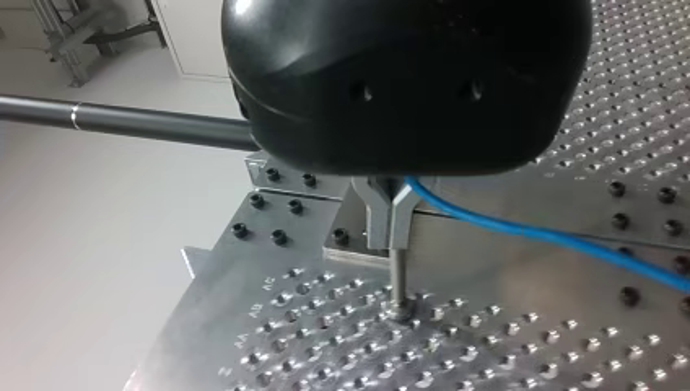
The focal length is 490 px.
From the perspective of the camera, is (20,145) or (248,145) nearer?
(248,145)

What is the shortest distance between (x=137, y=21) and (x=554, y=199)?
2118mm

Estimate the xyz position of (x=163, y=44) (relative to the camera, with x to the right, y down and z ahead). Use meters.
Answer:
(-0.789, -0.686, 2.114)

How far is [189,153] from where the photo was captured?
1.585m

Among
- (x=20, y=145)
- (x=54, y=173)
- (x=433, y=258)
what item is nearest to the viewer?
(x=433, y=258)

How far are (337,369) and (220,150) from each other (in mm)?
1396

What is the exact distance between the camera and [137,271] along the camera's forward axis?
4.186 feet

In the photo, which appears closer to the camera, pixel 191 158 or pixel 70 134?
pixel 191 158

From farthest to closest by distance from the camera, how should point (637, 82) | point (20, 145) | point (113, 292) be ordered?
point (20, 145) → point (113, 292) → point (637, 82)

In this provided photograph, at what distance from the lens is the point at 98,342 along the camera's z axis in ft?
3.736

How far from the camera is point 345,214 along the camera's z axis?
0.344 metres

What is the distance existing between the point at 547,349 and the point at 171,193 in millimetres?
1361

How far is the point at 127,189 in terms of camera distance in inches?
58.94

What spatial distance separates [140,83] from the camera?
190.4 cm

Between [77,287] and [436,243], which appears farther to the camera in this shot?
[77,287]

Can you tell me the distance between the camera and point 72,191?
59.64 inches

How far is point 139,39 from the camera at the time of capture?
214.9 cm

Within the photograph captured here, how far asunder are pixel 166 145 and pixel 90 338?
0.693 metres

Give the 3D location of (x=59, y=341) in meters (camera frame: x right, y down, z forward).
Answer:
(-0.671, 0.312, 1.150)

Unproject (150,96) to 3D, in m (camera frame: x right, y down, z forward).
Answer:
(-0.730, -0.402, 1.825)

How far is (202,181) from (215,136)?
103.8 centimetres

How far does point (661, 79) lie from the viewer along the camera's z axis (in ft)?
1.410

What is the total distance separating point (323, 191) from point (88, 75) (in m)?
1.977
